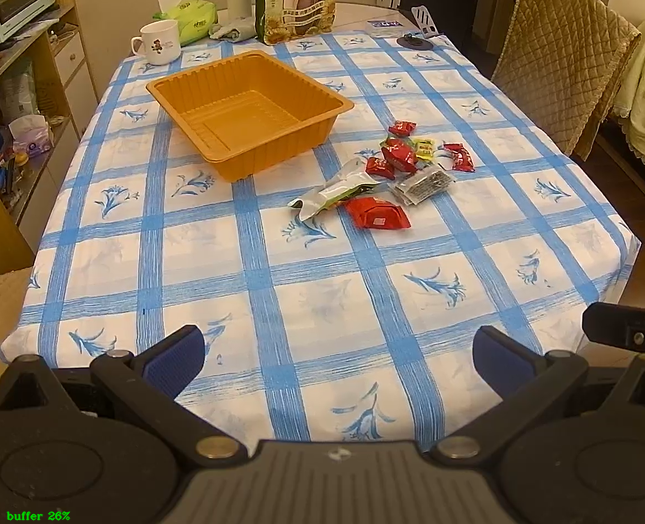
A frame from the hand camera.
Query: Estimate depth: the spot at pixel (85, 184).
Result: 51.1cm
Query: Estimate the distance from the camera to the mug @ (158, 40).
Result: 71.2cm
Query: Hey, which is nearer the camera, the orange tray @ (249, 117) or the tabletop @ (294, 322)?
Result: the tabletop
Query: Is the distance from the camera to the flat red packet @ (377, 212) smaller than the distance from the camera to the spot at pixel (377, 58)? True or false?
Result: true
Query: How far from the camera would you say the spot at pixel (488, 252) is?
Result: 44.3cm
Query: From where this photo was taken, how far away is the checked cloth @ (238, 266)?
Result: 42.5cm
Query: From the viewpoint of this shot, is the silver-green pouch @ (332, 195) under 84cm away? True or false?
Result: true
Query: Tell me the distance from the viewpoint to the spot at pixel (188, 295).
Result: 40.0cm
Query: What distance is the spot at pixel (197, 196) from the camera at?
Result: 49.5cm
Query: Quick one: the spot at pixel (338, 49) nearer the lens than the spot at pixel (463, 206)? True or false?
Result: false
